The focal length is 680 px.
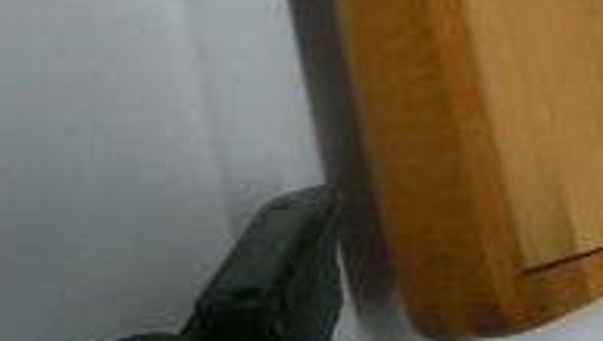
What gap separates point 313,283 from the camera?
0.079 meters

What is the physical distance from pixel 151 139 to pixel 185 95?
0.41 inches

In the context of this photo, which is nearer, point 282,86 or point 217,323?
point 217,323

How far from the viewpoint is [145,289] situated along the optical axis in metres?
0.108

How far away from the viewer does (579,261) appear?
10.0 cm

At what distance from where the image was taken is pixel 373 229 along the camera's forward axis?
13.6 centimetres

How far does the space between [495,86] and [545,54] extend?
2.6 cm

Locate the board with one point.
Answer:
(501,70)

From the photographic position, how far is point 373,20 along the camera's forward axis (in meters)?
0.099

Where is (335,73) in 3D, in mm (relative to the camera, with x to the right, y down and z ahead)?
(7, -19, 140)

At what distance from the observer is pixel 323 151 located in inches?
5.25

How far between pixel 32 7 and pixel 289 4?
0.046 meters

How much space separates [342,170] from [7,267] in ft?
0.199

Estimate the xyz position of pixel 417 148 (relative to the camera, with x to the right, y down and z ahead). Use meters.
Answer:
(0.016, -0.003, 0.094)

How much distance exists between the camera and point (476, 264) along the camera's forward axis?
87 mm

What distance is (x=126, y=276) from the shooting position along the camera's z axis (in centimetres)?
10.7

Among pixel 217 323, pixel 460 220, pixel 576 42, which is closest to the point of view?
pixel 217 323

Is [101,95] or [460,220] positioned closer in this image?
[460,220]
